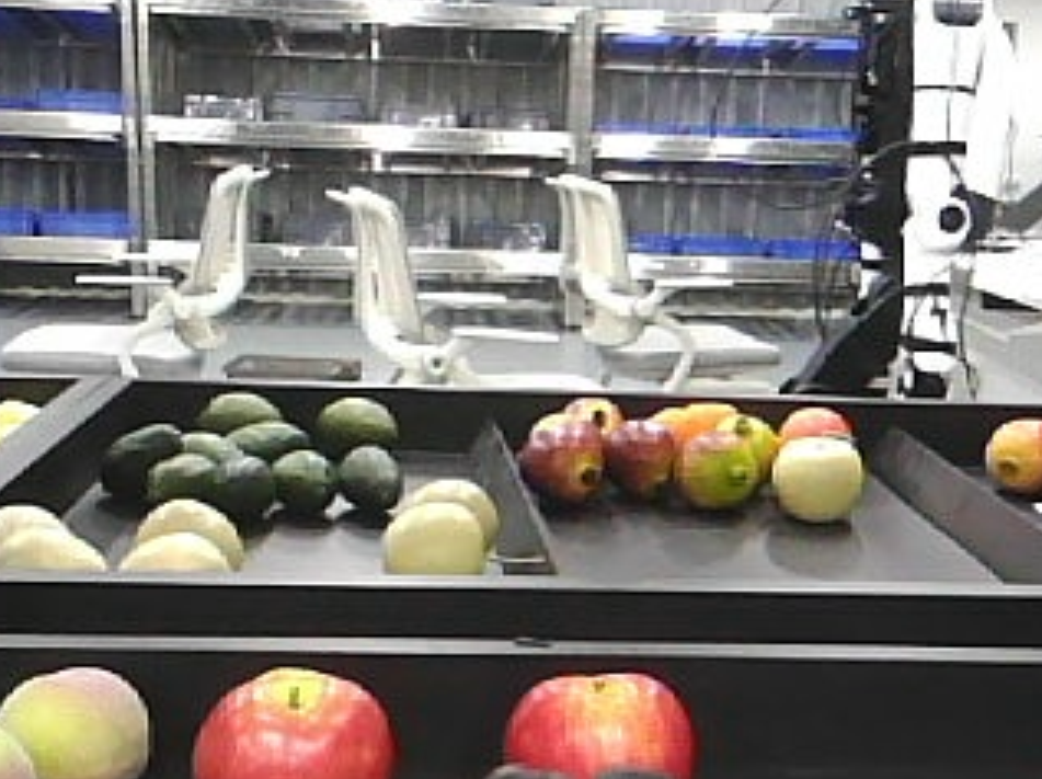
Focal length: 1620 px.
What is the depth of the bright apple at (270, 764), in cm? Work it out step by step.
Real span ≈ 9.4 cm
Opposite edges: (195, 764), (392, 764)
Apparent span = 392 − 195 = 197 px
Distance from the camera = focal length × real span / apparent span = 1620 × 9.4 / 197 = 77.3 cm
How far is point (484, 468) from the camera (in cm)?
154.5
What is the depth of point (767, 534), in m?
1.428
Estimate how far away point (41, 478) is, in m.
1.330
